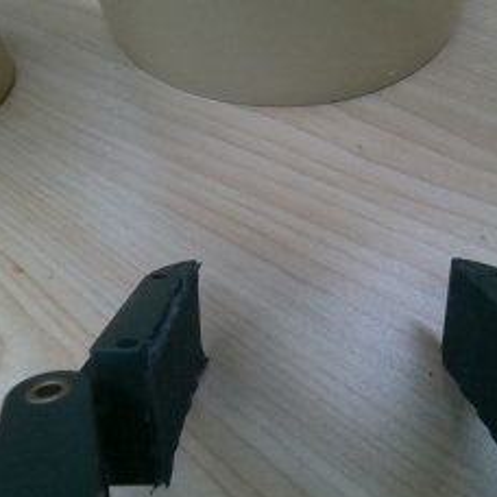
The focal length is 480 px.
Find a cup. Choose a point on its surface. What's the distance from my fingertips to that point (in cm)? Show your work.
Where the fingertips would meet: at (320, 289), depth ≈ 11.2 cm
Cup: at (247, 51), depth ≈ 13.5 cm
Forward = object depth − fingertip depth = 13.5 − 11.2 = 2.3 cm
Right of the fingertips ≈ -1.9 cm
Down from the fingertips ≈ -6.7 cm
Straight-line distance = √(forward² + right² + down²) = √(2.3² + (-1.9)² + (-6.7)²) = 7.3 cm
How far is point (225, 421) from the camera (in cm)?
10.0
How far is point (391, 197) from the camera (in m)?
0.131
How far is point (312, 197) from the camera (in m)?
0.131
